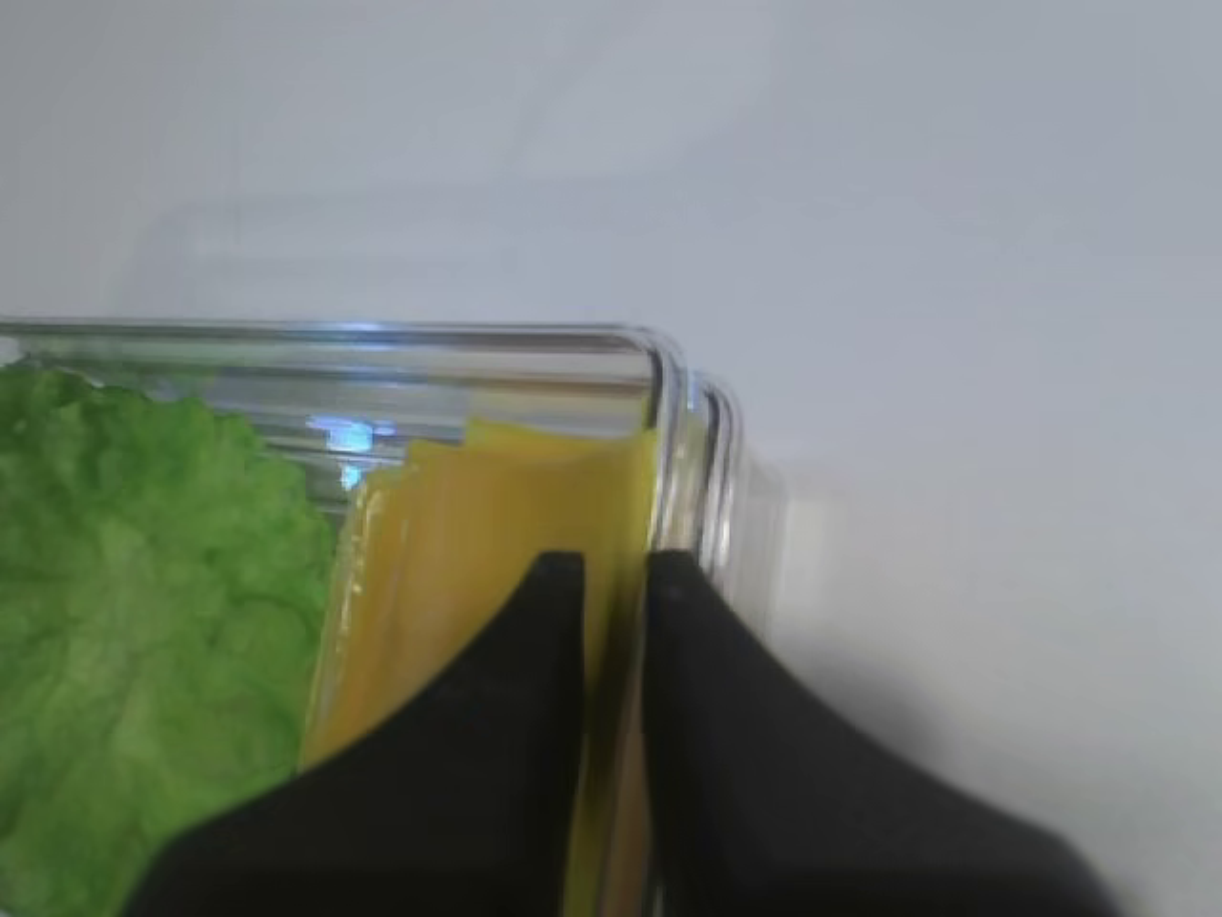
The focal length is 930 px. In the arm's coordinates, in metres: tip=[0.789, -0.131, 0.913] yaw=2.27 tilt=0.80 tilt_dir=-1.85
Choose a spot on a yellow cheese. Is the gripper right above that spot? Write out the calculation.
Yellow cheese: at (501, 545)
Spot straight below the gripper: (795, 642)
Gap right in the image ≈ -0.040 m
Gap up in the image ≈ 0.016 m
Image right, in the arm's axes = (cos(yaw), sin(yaw)) = (cos(2.27), sin(2.27)) = (-0.644, 0.765)
Image up, in the arm's axes = (-sin(yaw), cos(yaw)) = (-0.765, -0.644)
Move = gap right × image right + gap up × image up = -0.040 × (-0.644, 0.765) + 0.016 × (-0.765, -0.644) = (0.014, -0.041) m
New position = tip + move = (0.789, -0.131) + (0.014, -0.041) = (0.803, -0.172) m
Length of the move = √(0.014² + (-0.041)²) = 0.043 m
Lined up (within 0.02 m)? 0.043 ≥ 0.02, so no
